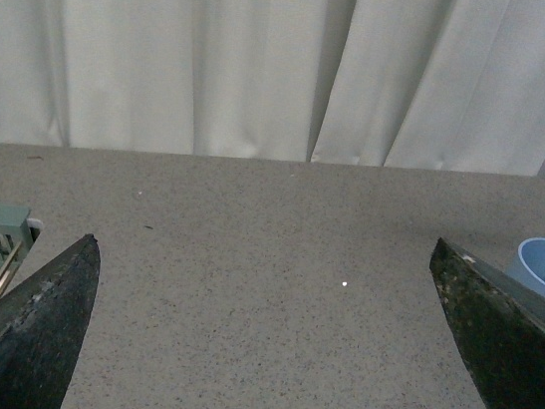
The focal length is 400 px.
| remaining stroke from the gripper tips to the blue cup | 0.18 m |
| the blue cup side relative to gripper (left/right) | Right |
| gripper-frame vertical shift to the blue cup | 0.18 m down |
